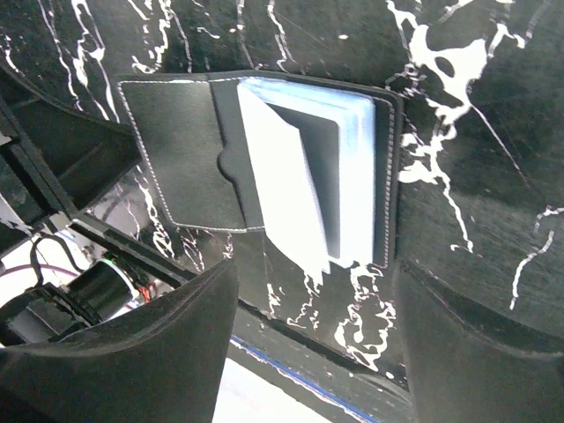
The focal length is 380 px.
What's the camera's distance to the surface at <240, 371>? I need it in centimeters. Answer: 48.3 centimeters
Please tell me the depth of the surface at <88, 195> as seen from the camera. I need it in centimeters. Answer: 23.6 centimeters
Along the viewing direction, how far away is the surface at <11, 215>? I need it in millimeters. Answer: 191 millimeters
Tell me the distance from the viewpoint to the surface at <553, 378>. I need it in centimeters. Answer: 4.4 centimeters
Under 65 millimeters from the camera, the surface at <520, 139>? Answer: No
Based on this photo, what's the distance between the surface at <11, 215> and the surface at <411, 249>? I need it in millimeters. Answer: 198 millimeters
